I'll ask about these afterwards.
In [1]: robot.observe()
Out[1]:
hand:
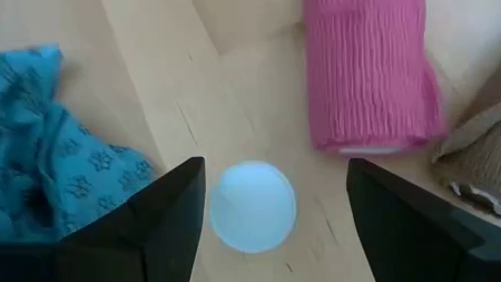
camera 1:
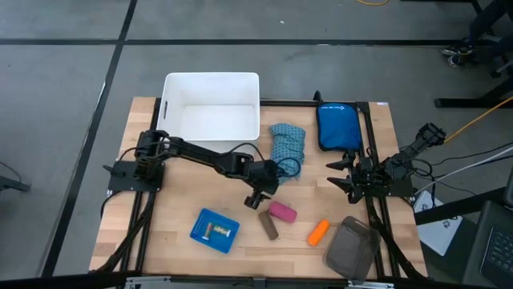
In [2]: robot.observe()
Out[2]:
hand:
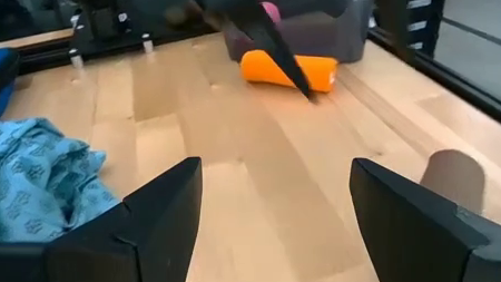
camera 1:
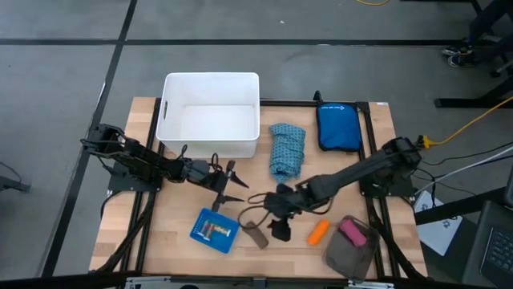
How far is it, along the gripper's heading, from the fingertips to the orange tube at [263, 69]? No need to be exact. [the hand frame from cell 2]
Approximately 33 centimetres.
